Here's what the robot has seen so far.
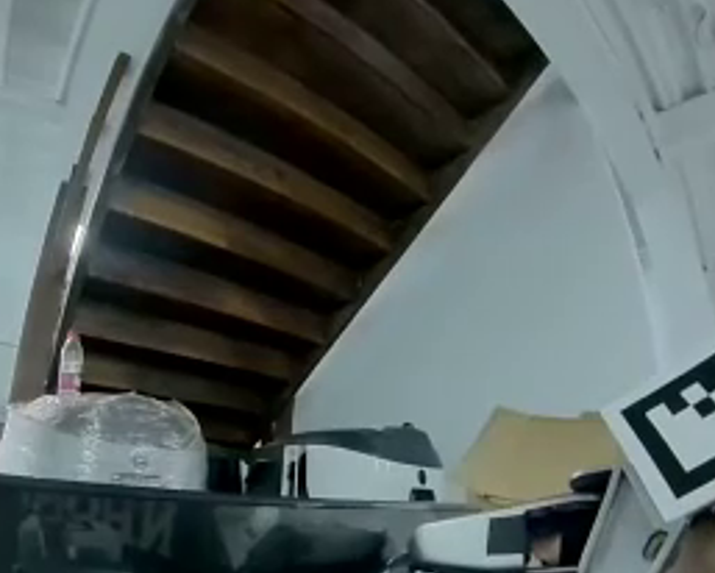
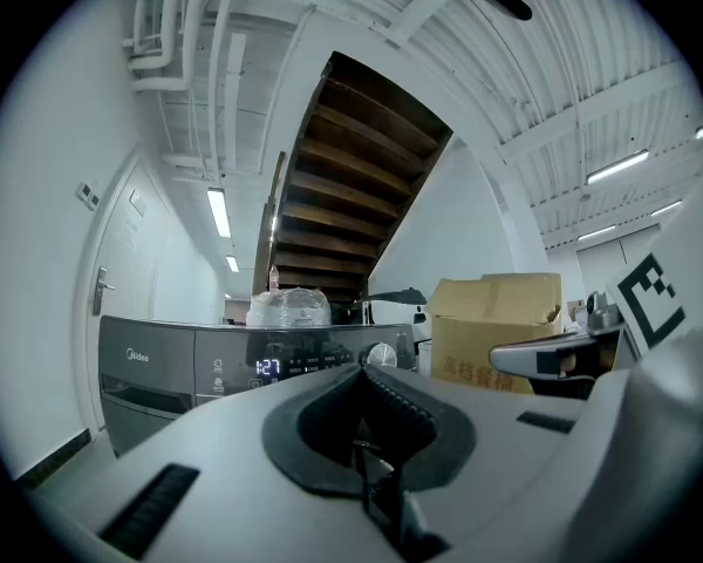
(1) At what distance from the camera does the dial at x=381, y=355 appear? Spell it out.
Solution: twenty-eight centimetres
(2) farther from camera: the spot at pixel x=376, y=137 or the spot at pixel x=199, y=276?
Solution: the spot at pixel x=199, y=276
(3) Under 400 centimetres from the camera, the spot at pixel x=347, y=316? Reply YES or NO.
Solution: YES
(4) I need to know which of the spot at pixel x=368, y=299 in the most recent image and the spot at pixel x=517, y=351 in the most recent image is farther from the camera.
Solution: the spot at pixel x=368, y=299 in the most recent image
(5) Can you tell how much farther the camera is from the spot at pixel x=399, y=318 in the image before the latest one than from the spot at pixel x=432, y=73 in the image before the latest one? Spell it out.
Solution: twenty-nine centimetres
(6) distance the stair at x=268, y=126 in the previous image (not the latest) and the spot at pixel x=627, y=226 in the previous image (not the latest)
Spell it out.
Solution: one hundred twenty-nine centimetres
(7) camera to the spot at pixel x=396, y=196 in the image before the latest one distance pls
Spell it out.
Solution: one hundred ninety centimetres
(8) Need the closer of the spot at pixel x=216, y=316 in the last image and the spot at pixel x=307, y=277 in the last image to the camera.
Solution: the spot at pixel x=307, y=277 in the last image
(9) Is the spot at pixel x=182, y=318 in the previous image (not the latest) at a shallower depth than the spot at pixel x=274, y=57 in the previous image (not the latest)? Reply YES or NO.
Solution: NO
